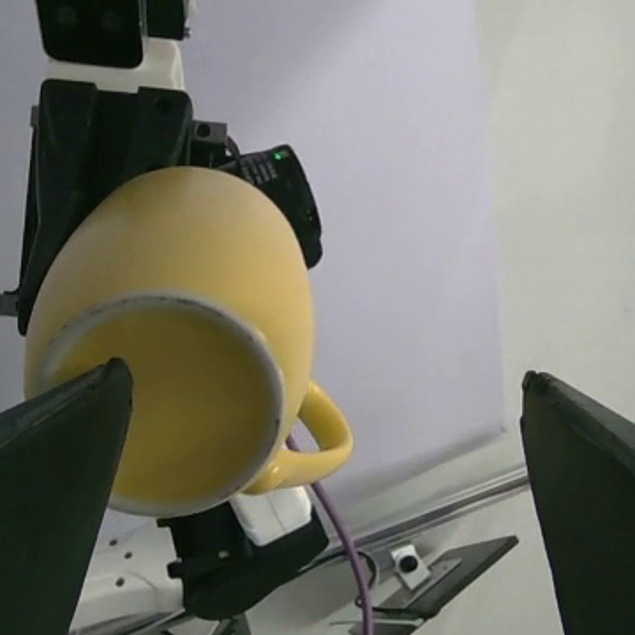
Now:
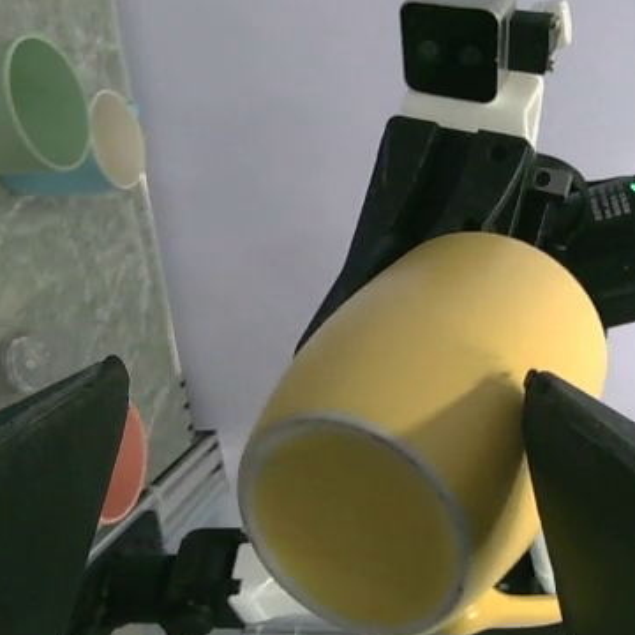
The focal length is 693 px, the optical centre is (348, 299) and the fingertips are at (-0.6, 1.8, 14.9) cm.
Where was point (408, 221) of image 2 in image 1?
[86, 178]
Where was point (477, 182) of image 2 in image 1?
[149, 133]
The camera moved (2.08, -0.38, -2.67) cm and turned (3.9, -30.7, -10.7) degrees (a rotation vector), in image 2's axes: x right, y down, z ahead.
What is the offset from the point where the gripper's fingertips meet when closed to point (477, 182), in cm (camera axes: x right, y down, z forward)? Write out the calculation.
Same point in image 1: (149, 133)
Lens distortion: small
Without the rotation = (149, 133) rotated by (-3.9, 30.7, 10.7) degrees = (558, 184)
Parallax in x = 558 - 477 = 81 px
Pixels from centre = 558 - 348 = 210 px
Depth = (focal length × move right - pixels from centre × move ahead) / parallax = (693 × 2.08 - 210 × (-2.67)) / 81 = (1441.44 - (-560.7)) / 81 = 2002.14 / 81 = 24.7 cm
Right of the camera = (x - centre x) × depth / focal length = (477 - 348) × 24.7 / 693 = 4.6 cm
Down from the camera = (y - centre y) × depth / focal length = (182 - 299) × 24.7 / 693 = -4.2 cm
From the fingertips = (right, down, depth) - fingertips = (4.6, -4.2, 24.7) - (-0.6, 1.8, 14.9) = (5.2, -6.0, 9.8) cm
Between the fingers? no
